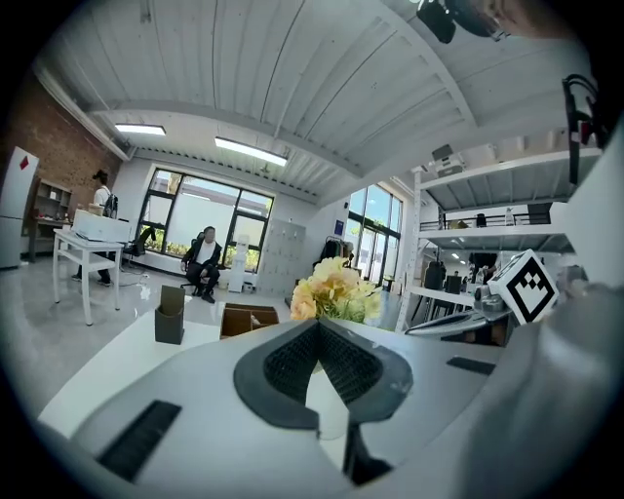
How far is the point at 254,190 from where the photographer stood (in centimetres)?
371.1

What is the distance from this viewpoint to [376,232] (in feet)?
18.080

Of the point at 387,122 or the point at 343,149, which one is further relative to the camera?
the point at 343,149

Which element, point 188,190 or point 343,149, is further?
point 188,190

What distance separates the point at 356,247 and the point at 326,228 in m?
1.441

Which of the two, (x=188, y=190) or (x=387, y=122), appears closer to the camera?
(x=387, y=122)

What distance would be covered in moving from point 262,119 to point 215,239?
2.943m

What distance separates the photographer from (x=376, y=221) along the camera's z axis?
5509mm

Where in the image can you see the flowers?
[331,289]

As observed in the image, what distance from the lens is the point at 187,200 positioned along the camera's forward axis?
2985 mm

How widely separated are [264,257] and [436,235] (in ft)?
10.110

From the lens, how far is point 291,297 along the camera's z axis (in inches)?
135.85

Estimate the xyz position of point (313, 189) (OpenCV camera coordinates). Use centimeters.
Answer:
(-3.6, -156.5, 380.0)

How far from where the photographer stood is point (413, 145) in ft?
5.055

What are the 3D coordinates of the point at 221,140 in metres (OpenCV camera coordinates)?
(-1.356, -1.560, 1.650)

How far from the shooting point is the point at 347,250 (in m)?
4.189

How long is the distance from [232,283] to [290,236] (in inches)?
66.21

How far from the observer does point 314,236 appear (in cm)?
422.2
